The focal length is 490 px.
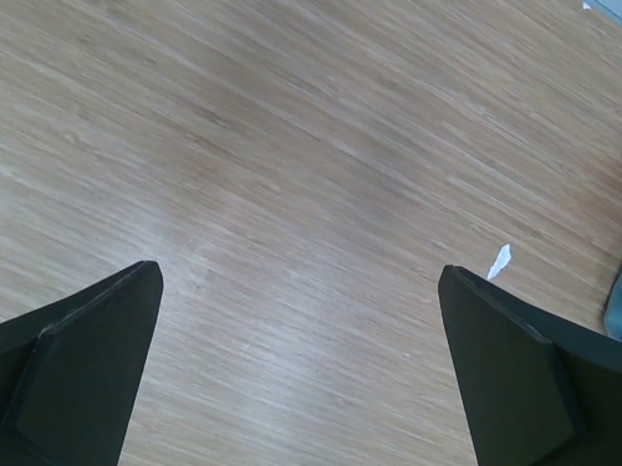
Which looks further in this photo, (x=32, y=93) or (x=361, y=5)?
(x=361, y=5)

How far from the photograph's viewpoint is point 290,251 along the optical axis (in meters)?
0.323

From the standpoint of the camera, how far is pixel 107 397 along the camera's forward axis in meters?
0.112

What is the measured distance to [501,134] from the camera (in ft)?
1.110

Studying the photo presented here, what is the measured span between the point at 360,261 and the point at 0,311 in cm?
22.8

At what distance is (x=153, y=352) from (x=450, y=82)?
0.266 metres

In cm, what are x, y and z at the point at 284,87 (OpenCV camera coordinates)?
(-1.7, -9.2, 30.5)

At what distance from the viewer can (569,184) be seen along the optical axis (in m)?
0.355

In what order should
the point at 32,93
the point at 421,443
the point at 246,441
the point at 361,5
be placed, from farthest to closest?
the point at 421,443 > the point at 246,441 > the point at 361,5 > the point at 32,93

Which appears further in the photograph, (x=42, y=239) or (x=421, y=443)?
(x=421, y=443)

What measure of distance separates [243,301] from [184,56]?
159 millimetres

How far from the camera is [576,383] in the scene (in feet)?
0.251

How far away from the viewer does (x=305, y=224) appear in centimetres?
32.2

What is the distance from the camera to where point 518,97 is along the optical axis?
1.103ft

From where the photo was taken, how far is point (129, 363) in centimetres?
12.6

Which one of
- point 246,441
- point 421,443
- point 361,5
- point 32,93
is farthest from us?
point 421,443

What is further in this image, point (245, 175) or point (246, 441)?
point (246, 441)

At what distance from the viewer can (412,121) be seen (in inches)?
12.78

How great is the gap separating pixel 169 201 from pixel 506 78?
24.2 centimetres

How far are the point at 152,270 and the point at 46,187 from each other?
7.35 inches

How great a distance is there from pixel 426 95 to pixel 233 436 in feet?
0.875

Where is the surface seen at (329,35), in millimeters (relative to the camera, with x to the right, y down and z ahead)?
(11, -126, 305)

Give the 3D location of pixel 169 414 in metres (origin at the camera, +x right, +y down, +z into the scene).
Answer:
(-0.094, 0.121, 0.326)
